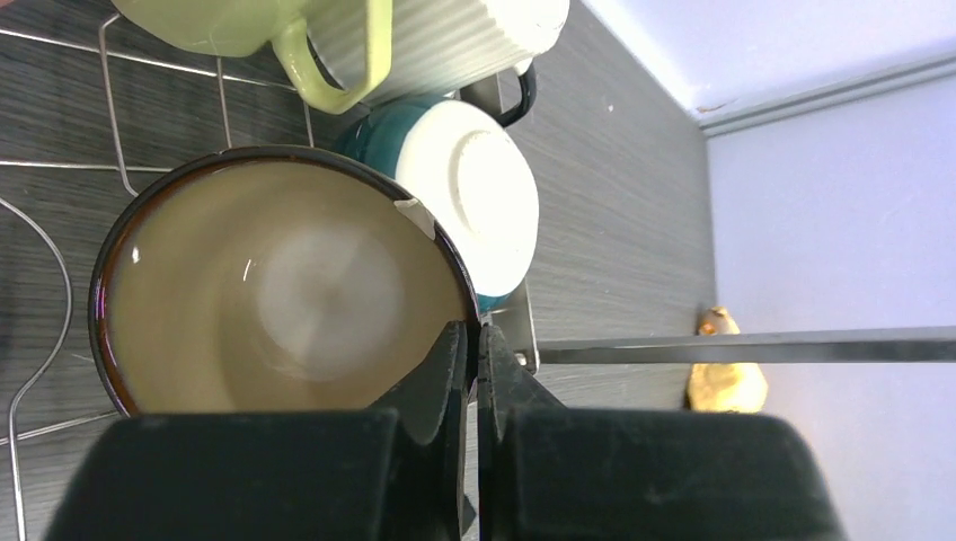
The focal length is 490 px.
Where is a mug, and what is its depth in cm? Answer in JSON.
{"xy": [280, 287], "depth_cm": 16.1}
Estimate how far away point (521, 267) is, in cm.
23.4
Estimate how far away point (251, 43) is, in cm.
19.0
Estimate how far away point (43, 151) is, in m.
0.19
